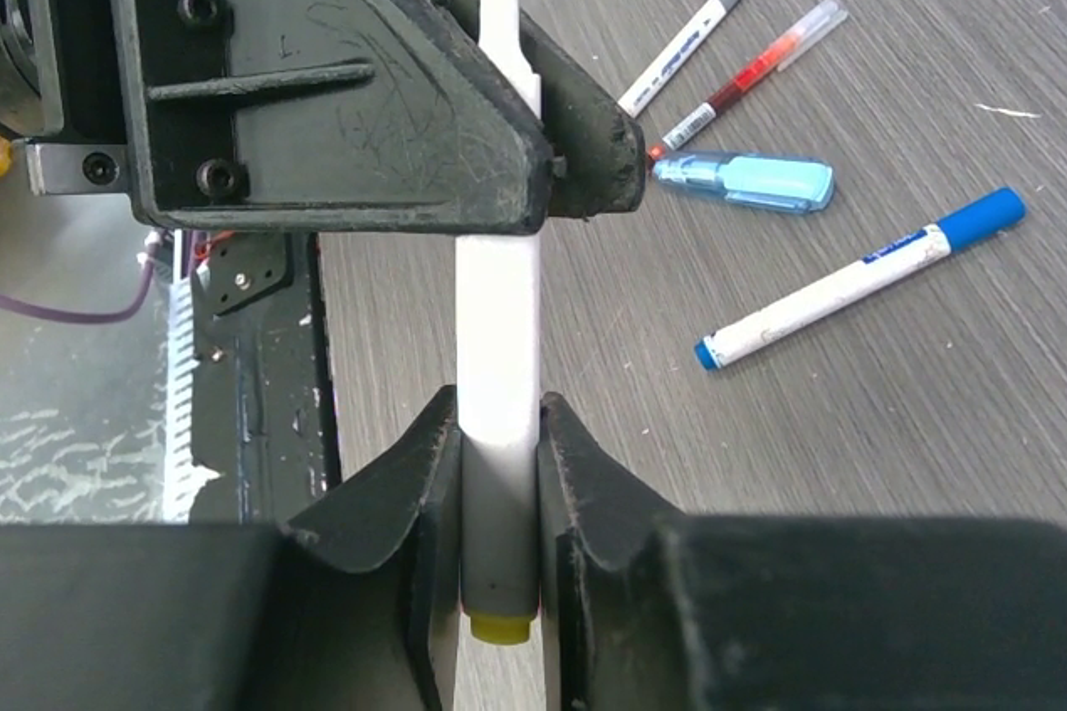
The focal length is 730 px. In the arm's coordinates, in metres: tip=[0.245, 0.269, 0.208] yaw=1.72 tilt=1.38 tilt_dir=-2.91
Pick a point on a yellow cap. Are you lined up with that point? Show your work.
Yellow cap: at (503, 631)
Spot straight below the gripper: (692, 555)
Gap right in the image ≈ 0.006 m (measured parallel to the ground, though from here the point appears left of the landing spot)
Gap up in the image ≈ -0.044 m
Image right, in the arm's axes = (cos(yaw), sin(yaw)) = (cos(1.72), sin(1.72)) = (-0.149, 0.989)
Image up, in the arm's axes = (-sin(yaw), cos(yaw)) = (-0.989, -0.149)
Move = gap right × image right + gap up × image up = 0.006 × (-0.149, 0.989) + (-0.044) × (-0.989, -0.149) = (0.043, 0.012) m
Goal = tip + move = (0.245, 0.269) + (0.043, 0.012) = (0.288, 0.281) m
Length of the move = √(0.043² + 0.012²) = 0.045 m
Lined up (within 0.02 m)? 0.045 ≥ 0.02, so no
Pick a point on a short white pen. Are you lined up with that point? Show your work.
Short white pen: at (498, 261)
Spot straight below the gripper: (692, 555)
Gap right in the image ≈ 0.020 m (measured parallel to the ground, though from here the point appears left of the landing spot)
Gap up in the image ≈ 0.005 m
Image right, in the arm's axes = (cos(yaw), sin(yaw)) = (cos(1.72), sin(1.72)) = (-0.149, 0.989)
Image up, in the arm's axes = (-sin(yaw), cos(yaw)) = (-0.989, -0.149)
Move = gap right × image right + gap up × image up = 0.020 × (-0.149, 0.989) + 0.005 × (-0.989, -0.149) = (-0.008, 0.019) m
Goal = tip + move = (0.245, 0.269) + (-0.008, 0.019) = (0.237, 0.288) m
Length of the move = √((-0.008)² + 0.019²) = 0.021 m
Lined up (within 0.02 m)? 0.021 ≥ 0.02, so no
